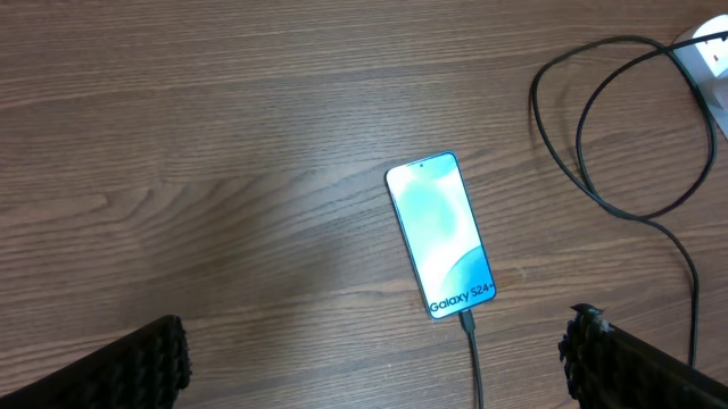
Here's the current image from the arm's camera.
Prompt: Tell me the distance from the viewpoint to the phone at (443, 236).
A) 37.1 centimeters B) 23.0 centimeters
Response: A) 37.1 centimeters

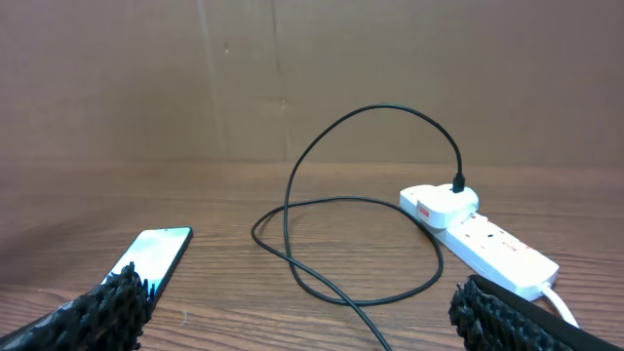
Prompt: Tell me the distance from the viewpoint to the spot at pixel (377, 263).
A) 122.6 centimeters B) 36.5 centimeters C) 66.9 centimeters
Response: B) 36.5 centimeters

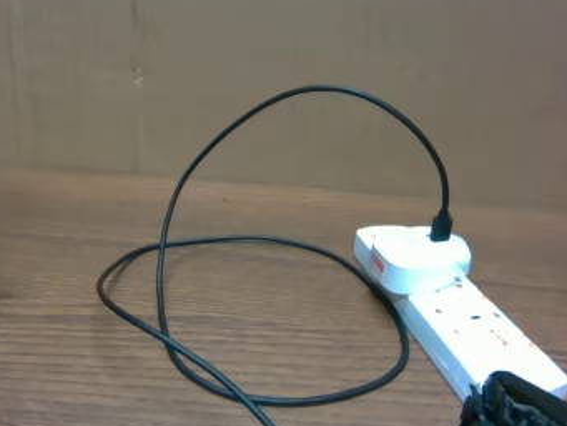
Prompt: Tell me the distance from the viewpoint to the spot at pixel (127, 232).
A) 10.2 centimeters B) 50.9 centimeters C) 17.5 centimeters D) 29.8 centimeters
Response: B) 50.9 centimeters

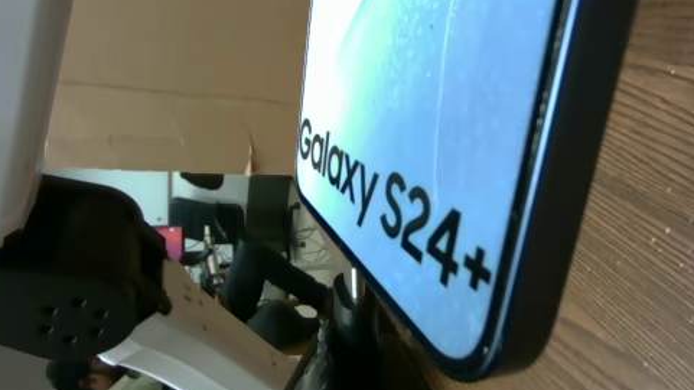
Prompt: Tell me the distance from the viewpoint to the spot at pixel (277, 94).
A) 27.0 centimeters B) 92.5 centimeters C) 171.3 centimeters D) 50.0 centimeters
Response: B) 92.5 centimeters

